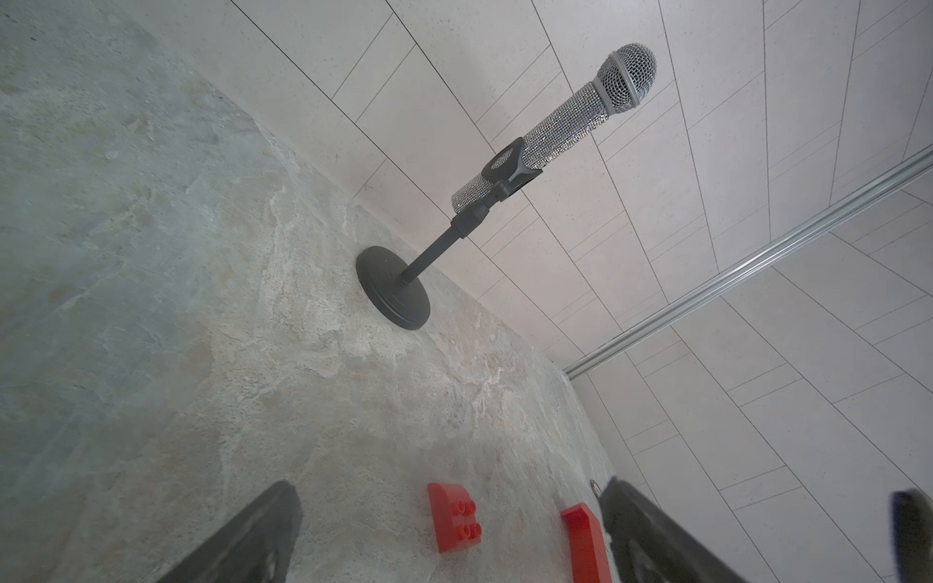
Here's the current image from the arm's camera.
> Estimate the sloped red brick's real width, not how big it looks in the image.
about 0.035 m
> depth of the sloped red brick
about 0.244 m
